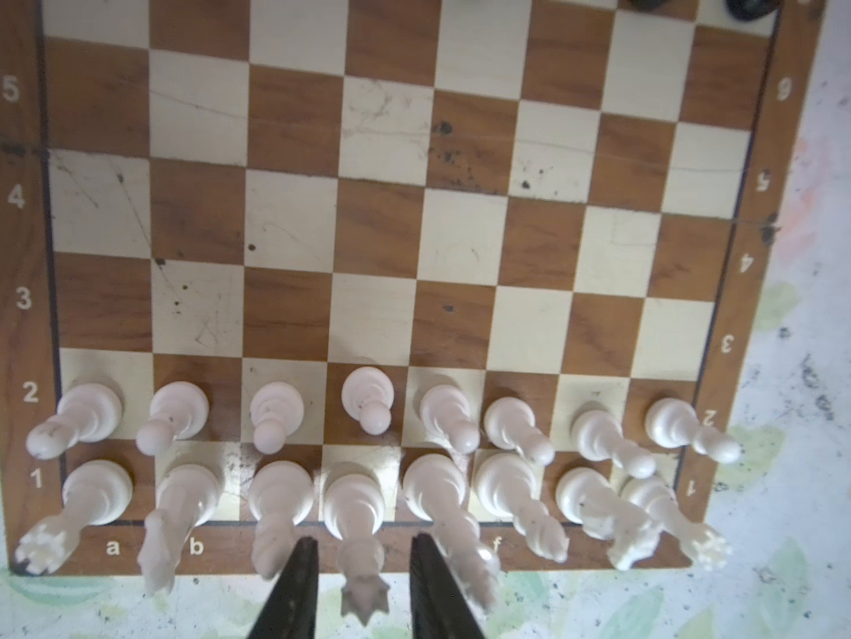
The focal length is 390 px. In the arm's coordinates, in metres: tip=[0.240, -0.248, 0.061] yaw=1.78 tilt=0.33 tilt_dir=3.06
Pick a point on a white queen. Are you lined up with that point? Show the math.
White queen: pixel (357, 503)
Spot straight below the gripper: (363, 564)
Error right in the image ≈ 0.001 m
Error up in the image ≈ 0.002 m
Image right, in the arm's axes = (cos(yaw), sin(yaw)) = (cos(1.78), sin(1.78)) = (-0.208, 0.978)
Image up, in the arm's axes = (-sin(yaw), cos(yaw)) = (-0.978, -0.208)
Move = error right × image right + error up × image up = 0.001 × (-0.208, 0.978) + 0.002 × (-0.978, -0.208) = (-0.002, 0.001) m
Goal = tip + move = (0.240, -0.248) + (-0.002, 0.001) = (0.238, -0.247) m
Distance to move = √((-0.002)² + 0.001²) = 0.002 m
Lined up (within 0.02 m)? 0.002 < 0.02, so yes
